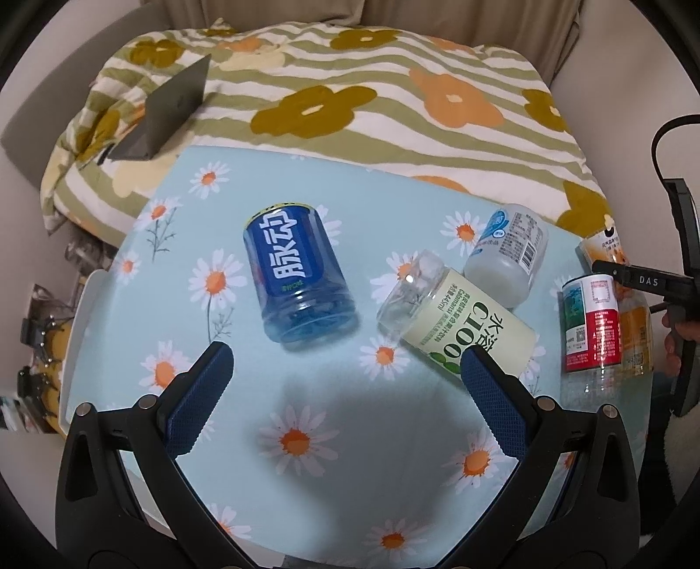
[request] I wonder if the point at x=186, y=405 is further away from the camera than the point at x=299, y=71. Yes or no?
[reply] No
[request] I wonder if the point at x=341, y=101 is further away from the camera than the point at x=221, y=366. Yes or no?
[reply] Yes
[request] I wonder if the point at x=530, y=390 is further away from the camera than the point at x=491, y=114. Yes or no?
[reply] No
[request] How far is the point at x=274, y=445 from where the picture was taken? Use a full sentence.
[reply] The point at x=274, y=445 sits 0.175 m from the camera.
[request] How far apart, point to point, are the point at x=221, y=366 and the point at x=530, y=390? Use a full sentence.
[reply] The Euclidean distance from the point at x=221, y=366 to the point at x=530, y=390 measures 0.250 m.
